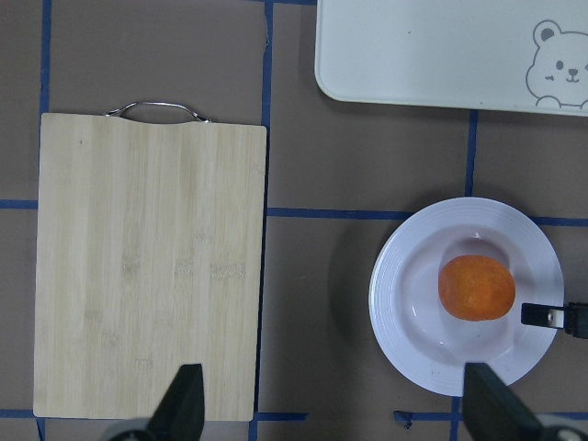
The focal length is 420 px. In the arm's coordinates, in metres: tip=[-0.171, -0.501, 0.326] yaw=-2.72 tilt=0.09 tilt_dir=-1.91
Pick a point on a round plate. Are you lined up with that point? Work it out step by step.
Round plate: pixel (427, 344)
Going straight down, the gripper lands at: (290, 260)
Offset right in the picture ~ 0.157 m
Offset up in the picture ~ -0.099 m
Picture right, in the arm's axes = (cos(yaw), sin(yaw)) = (cos(-2.72), sin(-2.72)) = (-0.912, -0.409)
Picture up, in the arm's axes = (-sin(yaw), cos(yaw)) = (0.409, -0.912)
Move = offset right * picture right + offset up * picture up = 0.157 * (-0.912, -0.409) + (-0.099) * (0.409, -0.912) = (-0.184, 0.026) m
Target = tip + move = (-0.171, -0.501) + (-0.184, 0.026) = (-0.355, -0.475) m
Length of the move = sqrt((-0.184)**2 + 0.026**2) = 0.186 m
Lined up (within 0.02 m)? 0.186 >= 0.02, so no
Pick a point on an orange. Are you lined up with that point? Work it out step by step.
Orange: pixel (476, 285)
Going straight down, the gripper lands at: (290, 260)
Offset right in the picture ~ 0.187 m
Offset up in the picture ~ -0.020 m
Picture right, in the arm's axes = (cos(yaw), sin(yaw)) = (cos(-2.72), sin(-2.72)) = (-0.912, -0.409)
Picture up, in the arm's axes = (-sin(yaw), cos(yaw)) = (0.409, -0.912)
Move = offset right * picture right + offset up * picture up = 0.187 * (-0.912, -0.409) + (-0.020) * (0.409, -0.912) = (-0.179, -0.058) m
Target = tip + move = (-0.171, -0.501) + (-0.179, -0.058) = (-0.350, -0.559) m
Length of the move = sqrt((-0.179)**2 + (-0.058)**2) = 0.188 m
Lined up (within 0.02 m)? 0.188 >= 0.02, so no
